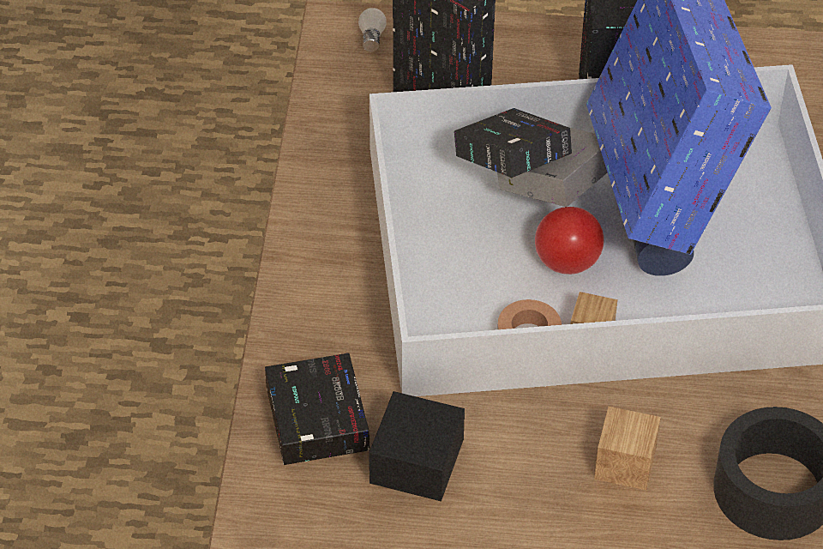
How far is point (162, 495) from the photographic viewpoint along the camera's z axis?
2996 mm

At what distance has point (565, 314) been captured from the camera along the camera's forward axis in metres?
1.97

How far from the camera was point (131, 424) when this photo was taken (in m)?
3.08

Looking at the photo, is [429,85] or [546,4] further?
[546,4]

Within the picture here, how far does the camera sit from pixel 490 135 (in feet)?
6.52

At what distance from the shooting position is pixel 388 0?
12.006ft

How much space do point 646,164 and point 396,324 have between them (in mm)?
255

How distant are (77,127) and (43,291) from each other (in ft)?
1.11

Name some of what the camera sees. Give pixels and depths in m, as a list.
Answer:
- box (316, 408): 1.862 m

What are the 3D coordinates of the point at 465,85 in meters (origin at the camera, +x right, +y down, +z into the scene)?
(0.051, -0.176, 2.059)

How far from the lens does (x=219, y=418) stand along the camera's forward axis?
3.08 metres

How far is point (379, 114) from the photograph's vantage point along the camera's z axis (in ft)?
6.76

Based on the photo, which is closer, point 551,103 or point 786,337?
point 786,337

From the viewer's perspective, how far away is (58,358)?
10.340 ft

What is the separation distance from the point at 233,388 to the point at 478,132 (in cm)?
120.1

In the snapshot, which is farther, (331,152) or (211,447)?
(211,447)

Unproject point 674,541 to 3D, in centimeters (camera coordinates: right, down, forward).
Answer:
(21.6, 21.9, 181.0)

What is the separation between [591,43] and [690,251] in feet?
0.86
